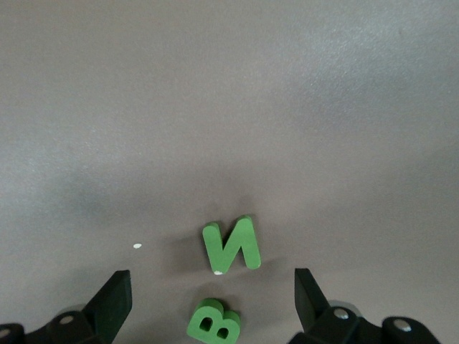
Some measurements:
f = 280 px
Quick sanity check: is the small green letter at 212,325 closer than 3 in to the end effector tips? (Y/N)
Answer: Y
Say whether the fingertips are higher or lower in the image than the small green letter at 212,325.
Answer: higher
